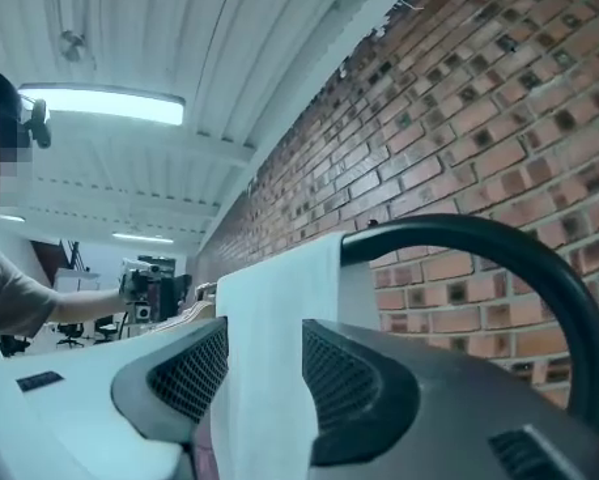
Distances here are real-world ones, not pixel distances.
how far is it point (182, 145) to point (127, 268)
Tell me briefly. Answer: Between point (182, 145) and point (127, 268), the distance is 1.59m.
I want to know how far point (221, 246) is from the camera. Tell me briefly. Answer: Measured from the camera, point (221, 246) is 2.26m away.
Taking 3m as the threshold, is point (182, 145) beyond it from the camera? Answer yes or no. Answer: No
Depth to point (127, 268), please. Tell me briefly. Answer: The camera is separated from point (127, 268) by 0.32m.
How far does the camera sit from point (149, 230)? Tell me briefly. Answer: The picture puts point (149, 230) at a depth of 3.51m.
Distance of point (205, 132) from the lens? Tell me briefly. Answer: Point (205, 132) appears at a camera distance of 1.53m.
